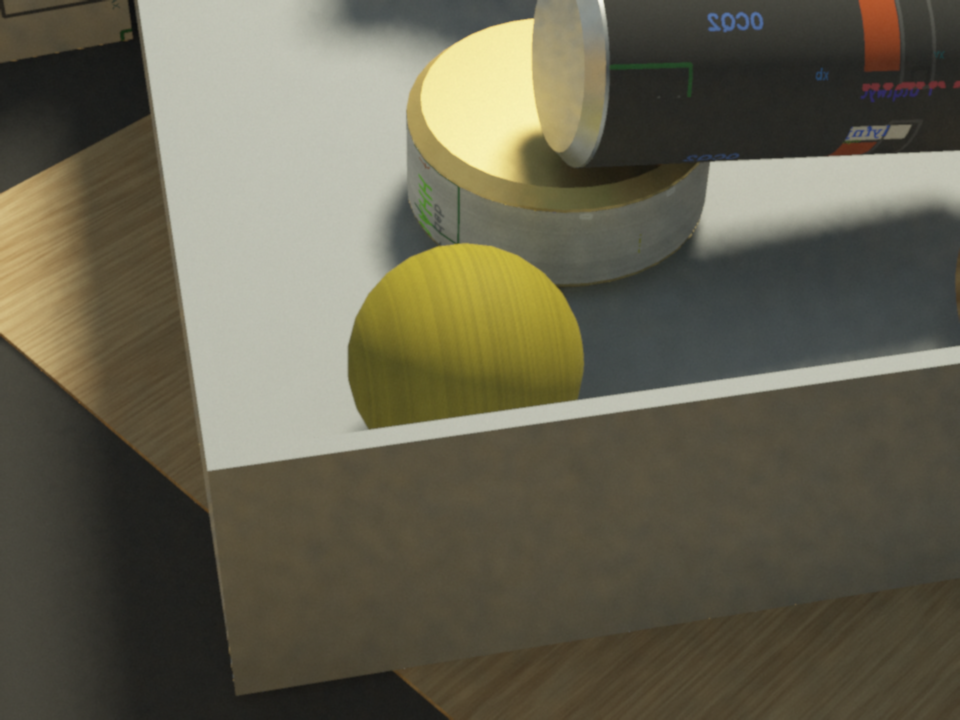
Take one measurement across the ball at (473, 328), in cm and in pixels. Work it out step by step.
Real size ≈ 5.3 cm
Opposite edges: (348, 346), (572, 314)
Size in the image = sqrt((572 - 348)^2 + (346 - 314)^2) = 226 px
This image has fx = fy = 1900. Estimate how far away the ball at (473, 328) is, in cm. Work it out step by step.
Depth = focal length * real size / size in the image = 1900 * 5.3 / 226 = 44.6 cm
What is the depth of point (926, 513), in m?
0.433
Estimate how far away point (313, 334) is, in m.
0.505
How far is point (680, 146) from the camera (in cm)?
47.7
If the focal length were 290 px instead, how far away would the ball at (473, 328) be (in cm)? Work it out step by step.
Depth = focal length * real size / size in the image = 290 * 5.3 / 226 = 6.8 cm
